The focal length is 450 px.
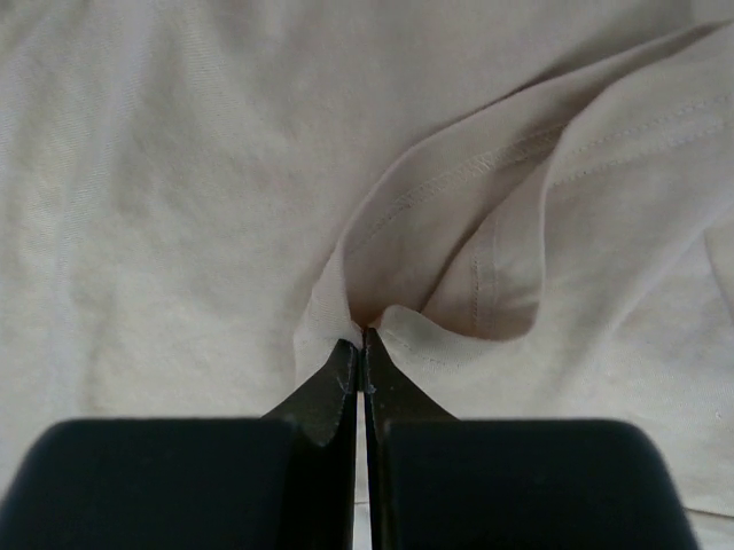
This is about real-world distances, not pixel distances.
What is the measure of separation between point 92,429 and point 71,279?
158 mm

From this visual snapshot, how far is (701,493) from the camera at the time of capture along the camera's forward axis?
186mm

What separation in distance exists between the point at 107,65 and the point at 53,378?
0.132 metres

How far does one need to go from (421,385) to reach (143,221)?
0.377 feet

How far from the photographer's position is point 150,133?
13.8cm

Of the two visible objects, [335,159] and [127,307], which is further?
[127,307]

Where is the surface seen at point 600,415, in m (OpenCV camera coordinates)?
(0.090, 0.053, 0.170)

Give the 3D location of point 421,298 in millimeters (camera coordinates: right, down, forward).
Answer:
(20, 8, 156)

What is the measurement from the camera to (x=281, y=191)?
0.144 m

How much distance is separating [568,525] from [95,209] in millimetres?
165

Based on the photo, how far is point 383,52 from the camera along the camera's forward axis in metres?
0.125

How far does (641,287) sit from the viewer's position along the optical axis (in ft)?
0.476

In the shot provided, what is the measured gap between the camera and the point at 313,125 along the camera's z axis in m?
0.135

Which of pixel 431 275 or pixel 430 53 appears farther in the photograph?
pixel 431 275

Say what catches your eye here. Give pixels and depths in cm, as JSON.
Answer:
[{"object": "tan cloth", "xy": [344, 275], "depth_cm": 15.0}]

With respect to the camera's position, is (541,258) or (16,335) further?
(16,335)

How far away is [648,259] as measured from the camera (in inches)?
5.53

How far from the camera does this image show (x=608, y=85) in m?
0.122
